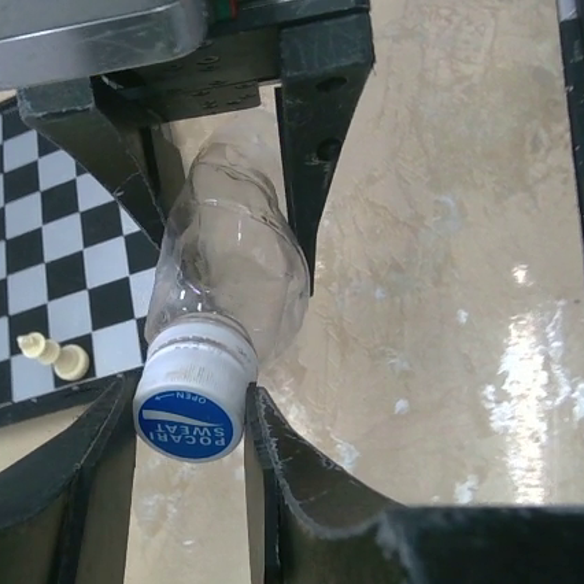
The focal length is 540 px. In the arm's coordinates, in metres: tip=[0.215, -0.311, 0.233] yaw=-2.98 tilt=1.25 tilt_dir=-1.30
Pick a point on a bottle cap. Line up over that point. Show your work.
Bottle cap: at (202, 365)
Where the gripper would land: (189, 396)
Offset right in the picture ≈ 0.008 m
Offset up in the picture ≈ 0.005 m
Picture right, in the arm's axes = (cos(yaw), sin(yaw)) = (cos(-2.98), sin(-2.98)) = (-0.987, -0.161)
Picture up, in the arm's axes = (-sin(yaw), cos(yaw)) = (0.161, -0.987)
Move = offset right × picture right + offset up × picture up = 0.008 × (-0.987, -0.161) + 0.005 × (0.161, -0.987) = (-0.007, -0.006) m
Target = tip + move = (0.215, -0.311) + (-0.007, -0.006) = (0.208, -0.317) m
Length of the move = √((-0.007)² + (-0.006)²) = 0.009 m
Lined up to begin with (within 0.02 m)? 0.009 < 0.02, so yes
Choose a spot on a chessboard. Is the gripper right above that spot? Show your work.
Chessboard: at (40, 252)
Where the gripper would land: (189, 396)
Offset right in the picture ≈ -0.201 m
Offset up in the picture ≈ 0.175 m
Picture right, in the arm's axes = (cos(yaw), sin(yaw)) = (cos(-2.98), sin(-2.98)) = (-0.987, -0.161)
Picture up, in the arm's axes = (-sin(yaw), cos(yaw)) = (0.161, -0.987)
Move = offset right × picture right + offset up × picture up = -0.201 × (-0.987, -0.161) + 0.175 × (0.161, -0.987) = (0.227, -0.140) m
Target = tip + move = (0.215, -0.311) + (0.227, -0.140) = (0.442, -0.451) m
Length of the move = √(0.227² + (-0.140)²) = 0.267 m
Lined up (within 0.02 m)? 0.267 ≥ 0.02, so no
